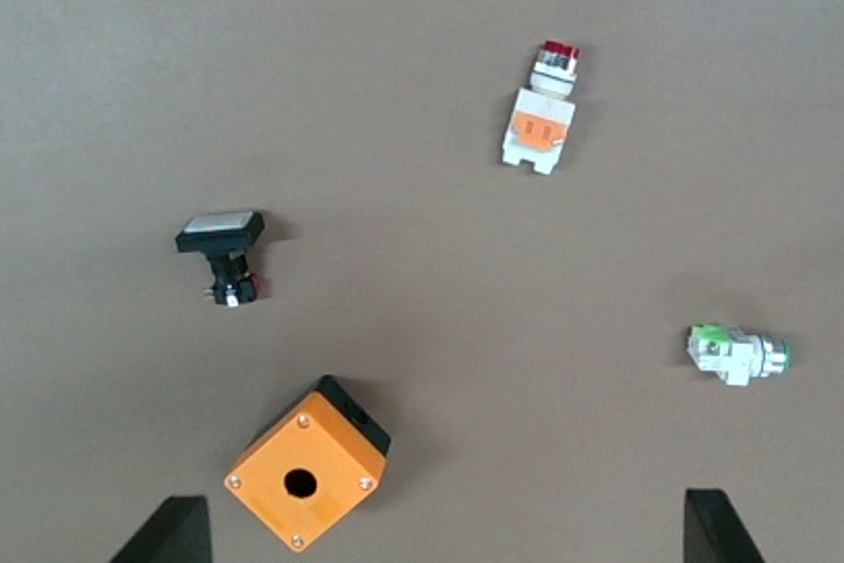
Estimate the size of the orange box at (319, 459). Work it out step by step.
Physical size: about 9.3 cm
Edges: (259, 516), (366, 416)
Size in pixels = sqrt((366 - 259)^2 + (516 - 416)^2) = 146 px
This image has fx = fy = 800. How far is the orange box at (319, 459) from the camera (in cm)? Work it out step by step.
Depth = focal length * physical size / size in pixels = 800 * 9.3 / 146 = 51.0 cm
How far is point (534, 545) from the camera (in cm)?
59.5
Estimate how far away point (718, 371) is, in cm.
53.3
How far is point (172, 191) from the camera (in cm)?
54.8
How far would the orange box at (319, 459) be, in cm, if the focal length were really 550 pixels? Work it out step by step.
Depth = focal length * physical size / size in pixels = 550 * 9.3 / 146 = 35.0 cm
